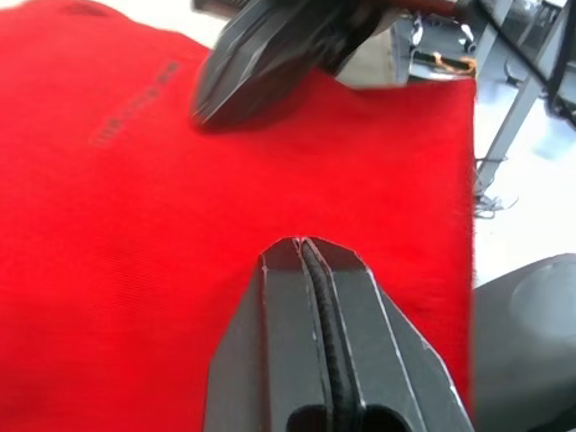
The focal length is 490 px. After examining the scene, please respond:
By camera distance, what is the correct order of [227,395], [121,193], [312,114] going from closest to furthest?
[227,395]
[121,193]
[312,114]

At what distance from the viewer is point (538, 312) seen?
310 mm

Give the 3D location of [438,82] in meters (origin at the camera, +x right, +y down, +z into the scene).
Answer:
(0.054, -0.048, 0.181)

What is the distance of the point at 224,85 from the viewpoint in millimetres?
149

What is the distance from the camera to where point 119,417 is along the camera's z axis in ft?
0.282

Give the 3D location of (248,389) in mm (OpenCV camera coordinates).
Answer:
(-5, 22, 62)

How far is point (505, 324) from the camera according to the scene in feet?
1.037

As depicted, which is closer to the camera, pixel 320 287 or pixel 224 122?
pixel 320 287

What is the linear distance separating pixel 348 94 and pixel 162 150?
72 millimetres

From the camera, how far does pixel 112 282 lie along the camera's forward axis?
10.1 centimetres

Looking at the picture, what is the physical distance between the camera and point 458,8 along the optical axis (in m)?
0.163

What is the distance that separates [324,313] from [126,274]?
51 mm

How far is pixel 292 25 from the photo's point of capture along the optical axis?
6.34 inches

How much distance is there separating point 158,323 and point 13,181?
0.052 m

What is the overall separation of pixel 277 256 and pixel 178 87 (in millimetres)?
102

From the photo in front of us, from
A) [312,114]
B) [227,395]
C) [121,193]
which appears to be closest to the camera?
[227,395]

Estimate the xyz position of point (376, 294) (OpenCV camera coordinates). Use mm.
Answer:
(13, 12, 75)

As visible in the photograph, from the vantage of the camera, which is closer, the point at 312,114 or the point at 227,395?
the point at 227,395

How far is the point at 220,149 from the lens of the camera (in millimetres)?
143

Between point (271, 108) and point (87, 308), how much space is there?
0.092m

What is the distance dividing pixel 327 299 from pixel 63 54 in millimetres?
146

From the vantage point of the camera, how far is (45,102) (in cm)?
14.1

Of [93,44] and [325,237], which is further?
[93,44]
